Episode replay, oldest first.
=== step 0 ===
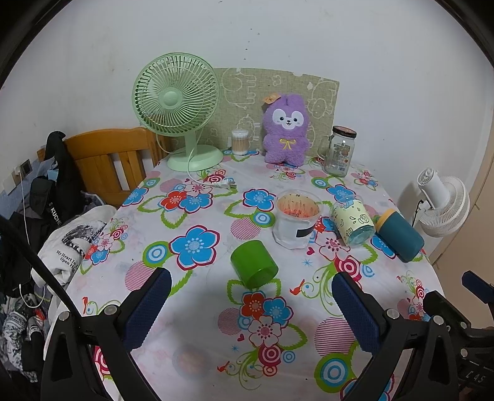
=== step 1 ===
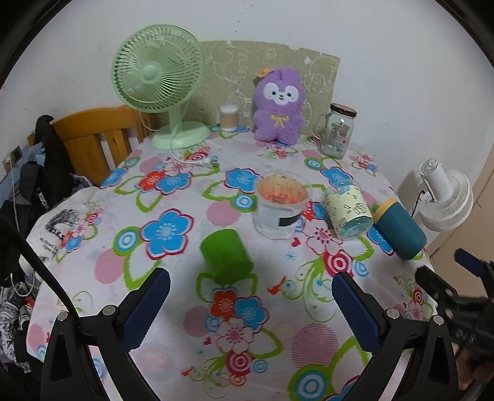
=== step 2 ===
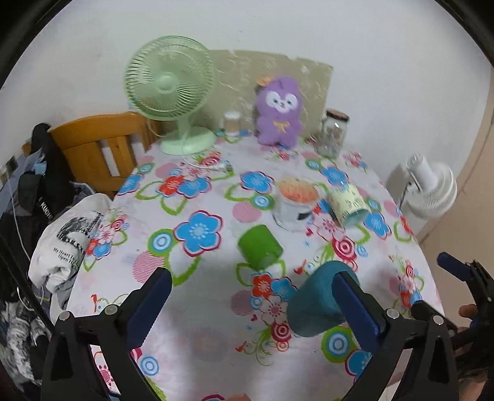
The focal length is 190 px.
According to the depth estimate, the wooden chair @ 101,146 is 62.0cm from the camera.
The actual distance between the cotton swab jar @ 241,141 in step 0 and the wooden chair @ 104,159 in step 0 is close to 60.2cm.
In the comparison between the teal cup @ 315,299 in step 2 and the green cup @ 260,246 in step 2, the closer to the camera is the teal cup.
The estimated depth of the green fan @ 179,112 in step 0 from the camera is 39.4cm.
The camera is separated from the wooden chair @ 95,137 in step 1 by 58.3cm.
